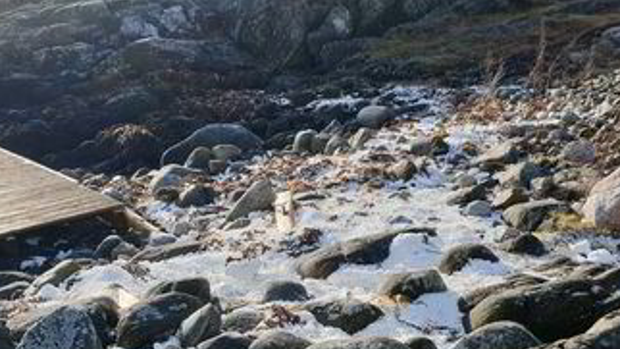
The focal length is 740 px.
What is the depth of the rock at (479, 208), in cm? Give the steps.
Edge pixels: (463, 208), (491, 210)
Actual span ≈ 33.1 cm
Span in pixels = √((491 - 463)² + (210 - 208)²) = 28 px
Depth = focal length · actual span / span in pixels = 740 · 33.1 / 28 = 874.8 cm
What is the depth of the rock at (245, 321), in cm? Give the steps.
Edge pixels: (222, 317), (264, 317)
Actual span ≈ 32.6 cm
Span in pixels = 264 - 222 = 42 px
Depth = focal length · actual span / span in pixels = 740 · 32.6 / 42 = 574.4 cm
